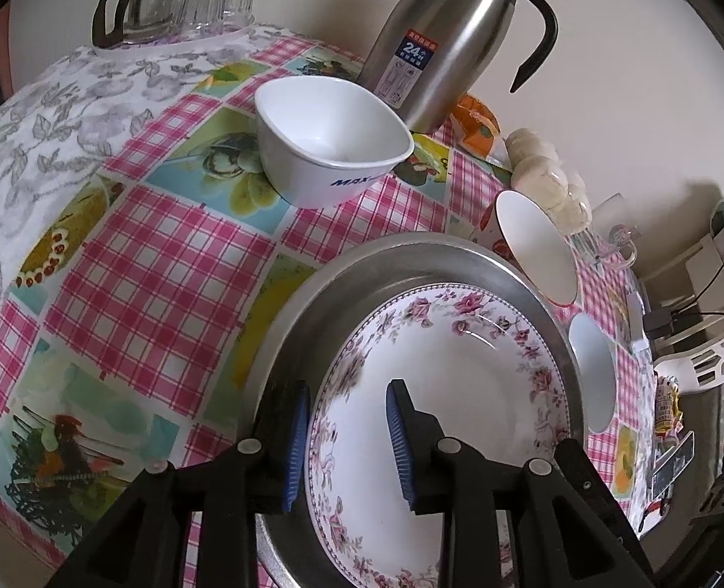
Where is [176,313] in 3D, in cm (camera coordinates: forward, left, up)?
(15.5, 10.7, -1.0)

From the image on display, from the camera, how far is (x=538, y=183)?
1.098 feet

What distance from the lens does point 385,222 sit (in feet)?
0.81

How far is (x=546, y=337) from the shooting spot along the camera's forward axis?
0.629 ft

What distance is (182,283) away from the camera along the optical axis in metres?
0.16

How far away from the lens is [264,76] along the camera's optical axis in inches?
10.89

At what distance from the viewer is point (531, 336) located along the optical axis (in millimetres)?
179

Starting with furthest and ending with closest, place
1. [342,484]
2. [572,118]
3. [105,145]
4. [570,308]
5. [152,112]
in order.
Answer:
[572,118]
[570,308]
[152,112]
[105,145]
[342,484]

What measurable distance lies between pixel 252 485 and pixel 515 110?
0.60m

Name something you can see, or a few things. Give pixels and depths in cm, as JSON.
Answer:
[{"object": "small white bowl", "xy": [326, 135], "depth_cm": 25.1}, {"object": "floral-rimmed white plate", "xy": [452, 392], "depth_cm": 17.2}, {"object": "round steel tray", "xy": [346, 286], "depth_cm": 14.2}]

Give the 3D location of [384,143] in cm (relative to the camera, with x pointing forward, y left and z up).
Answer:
(22.5, -1.9, 12.0)

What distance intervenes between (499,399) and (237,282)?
184 mm

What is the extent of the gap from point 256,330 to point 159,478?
123 millimetres

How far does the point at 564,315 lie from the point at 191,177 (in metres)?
0.41

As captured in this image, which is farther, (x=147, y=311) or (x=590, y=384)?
(x=590, y=384)

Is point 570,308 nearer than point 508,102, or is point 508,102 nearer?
point 570,308

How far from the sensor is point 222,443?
138 millimetres

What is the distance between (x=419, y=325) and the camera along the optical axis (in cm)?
16.5
